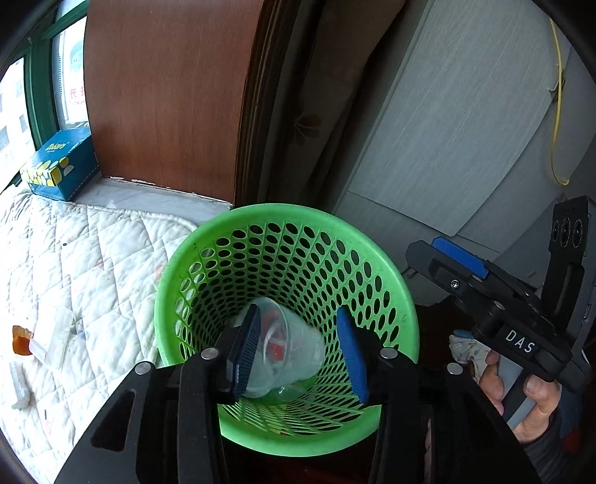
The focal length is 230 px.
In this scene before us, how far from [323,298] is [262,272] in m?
0.110

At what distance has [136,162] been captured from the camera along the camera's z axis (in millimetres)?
290

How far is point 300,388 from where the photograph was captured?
0.351 metres

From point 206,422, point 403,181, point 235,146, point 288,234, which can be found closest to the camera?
point 206,422

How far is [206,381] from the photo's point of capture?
61 millimetres

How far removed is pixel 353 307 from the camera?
0.332 metres

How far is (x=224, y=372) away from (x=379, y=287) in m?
0.256

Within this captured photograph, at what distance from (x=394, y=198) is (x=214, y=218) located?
46.3cm

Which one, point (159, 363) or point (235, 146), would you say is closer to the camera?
point (159, 363)

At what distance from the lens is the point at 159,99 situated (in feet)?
0.677

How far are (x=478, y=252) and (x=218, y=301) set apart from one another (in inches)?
33.47

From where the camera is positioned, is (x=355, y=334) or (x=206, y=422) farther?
(x=355, y=334)

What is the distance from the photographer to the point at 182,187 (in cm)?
32.6

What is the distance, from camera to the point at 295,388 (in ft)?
1.153

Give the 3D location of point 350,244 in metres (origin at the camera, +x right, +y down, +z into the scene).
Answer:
(0.069, -0.012, 0.293)

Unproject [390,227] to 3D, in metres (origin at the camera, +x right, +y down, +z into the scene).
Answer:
(0.268, -0.074, 0.621)

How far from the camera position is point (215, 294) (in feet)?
0.999

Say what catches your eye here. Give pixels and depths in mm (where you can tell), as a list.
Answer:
- blue tissue box [60,168]
- orange wrapper [22,339]
- green perforated waste basket [283,220]: 286 mm
- clear plastic cup [294,346]
- grey cabinet [447,130]: 360 mm
- white quilted mattress [75,268]
